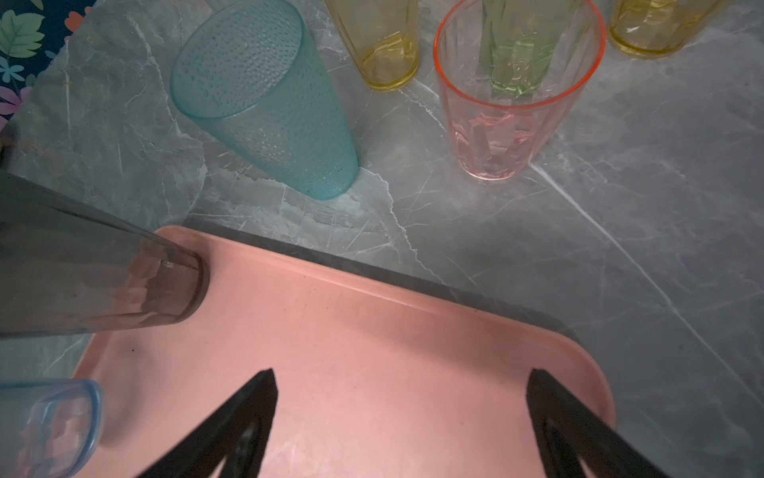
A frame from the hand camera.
(1) Using the teal tumbler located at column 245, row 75 as the anchor, say whether the tray located at column 401, row 371 is right or left of it in the image.
Solution: right
(2) As seen in the frame, should the teal tumbler be carried up or down to reach the tray located at column 401, row 371?
Solution: down
